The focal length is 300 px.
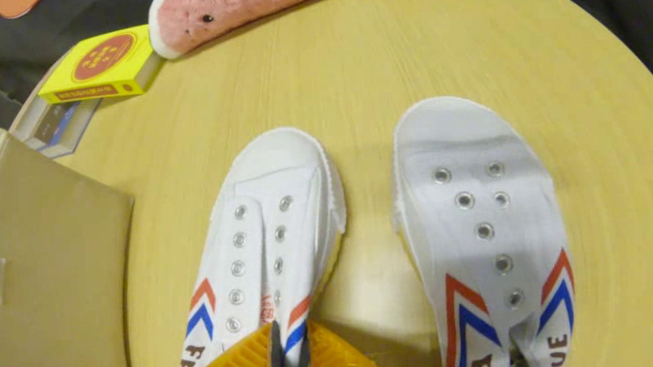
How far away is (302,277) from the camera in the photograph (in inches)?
5.23

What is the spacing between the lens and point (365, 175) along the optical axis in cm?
19.1

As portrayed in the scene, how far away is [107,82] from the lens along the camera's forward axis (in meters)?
0.338

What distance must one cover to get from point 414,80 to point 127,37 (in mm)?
506

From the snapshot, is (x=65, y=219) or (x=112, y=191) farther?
(x=112, y=191)

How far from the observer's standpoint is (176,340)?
0.172 meters

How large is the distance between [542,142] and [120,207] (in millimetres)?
369

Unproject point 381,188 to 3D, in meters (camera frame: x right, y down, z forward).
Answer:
(0.035, 0.003, 0.184)

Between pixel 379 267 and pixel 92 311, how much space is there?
240 mm

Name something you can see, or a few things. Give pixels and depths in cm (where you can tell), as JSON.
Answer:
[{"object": "round wooden table", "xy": [364, 68], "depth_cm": 24.5}, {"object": "yellow carton", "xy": [103, 66], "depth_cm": 35.0}, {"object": "storage box", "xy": [52, 278]}]

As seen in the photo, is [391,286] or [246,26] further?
[246,26]

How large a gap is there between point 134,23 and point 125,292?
0.711 metres

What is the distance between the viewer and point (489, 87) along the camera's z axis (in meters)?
0.196

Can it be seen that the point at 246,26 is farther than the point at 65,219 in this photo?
Yes

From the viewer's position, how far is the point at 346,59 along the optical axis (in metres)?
0.258

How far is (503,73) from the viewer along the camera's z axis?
0.652 ft

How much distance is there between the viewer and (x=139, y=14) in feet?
1.598

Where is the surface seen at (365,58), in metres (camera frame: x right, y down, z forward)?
(0.039, -0.134, 0.252)
